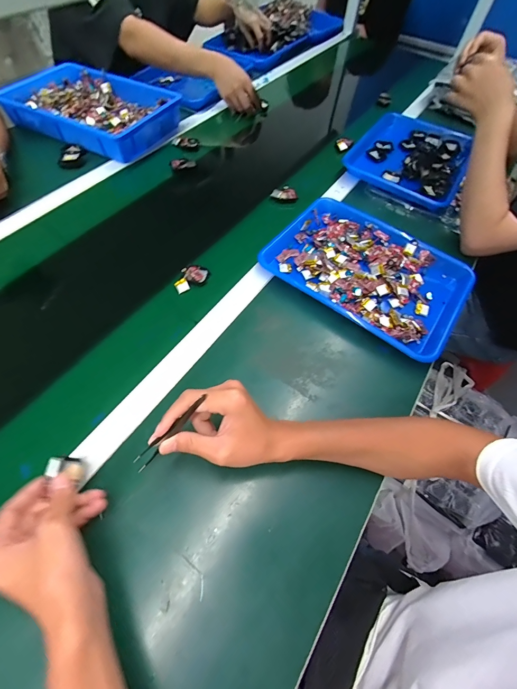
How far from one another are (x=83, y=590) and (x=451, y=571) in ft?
2.644

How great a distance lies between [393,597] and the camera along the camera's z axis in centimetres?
42.1

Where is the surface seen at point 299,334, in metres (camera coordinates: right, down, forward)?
(0.065, -0.016, 0.505)

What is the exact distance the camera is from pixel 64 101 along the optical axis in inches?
29.78

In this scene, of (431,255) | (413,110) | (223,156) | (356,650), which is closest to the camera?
(356,650)

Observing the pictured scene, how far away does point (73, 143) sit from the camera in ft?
2.341

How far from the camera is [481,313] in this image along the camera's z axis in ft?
2.465

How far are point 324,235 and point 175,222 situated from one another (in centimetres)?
113.6

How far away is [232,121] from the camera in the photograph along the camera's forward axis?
2.875 ft

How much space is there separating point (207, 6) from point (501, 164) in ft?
3.737

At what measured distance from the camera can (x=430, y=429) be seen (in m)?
0.376

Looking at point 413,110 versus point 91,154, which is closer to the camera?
point 91,154

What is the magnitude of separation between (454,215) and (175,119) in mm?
702

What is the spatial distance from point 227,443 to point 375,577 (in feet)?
0.982

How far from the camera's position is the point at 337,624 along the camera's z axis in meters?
0.385

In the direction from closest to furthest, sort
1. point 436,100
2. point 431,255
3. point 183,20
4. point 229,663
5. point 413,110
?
point 229,663 → point 431,255 → point 436,100 → point 413,110 → point 183,20

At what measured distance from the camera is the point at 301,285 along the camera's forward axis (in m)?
0.528

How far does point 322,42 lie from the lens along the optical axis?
1.215 metres

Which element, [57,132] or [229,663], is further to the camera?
[57,132]

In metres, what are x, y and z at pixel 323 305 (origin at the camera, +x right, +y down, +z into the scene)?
(0.105, -0.062, 0.509)

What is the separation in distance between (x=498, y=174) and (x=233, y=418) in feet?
2.025

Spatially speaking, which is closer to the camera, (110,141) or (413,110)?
(110,141)

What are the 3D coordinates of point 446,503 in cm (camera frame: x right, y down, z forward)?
(38.6, 32.7, 65.0)
